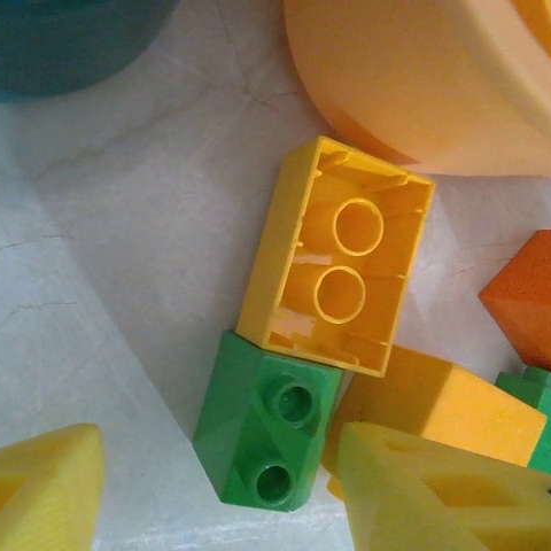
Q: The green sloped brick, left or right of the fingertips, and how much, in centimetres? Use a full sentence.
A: The TCP must translate sideways to align with the green sloped brick, by 0.8 centimeters right.
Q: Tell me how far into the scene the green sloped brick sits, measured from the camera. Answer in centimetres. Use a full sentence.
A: From where the picture was taken, the green sloped brick is about 9.1 centimeters away.
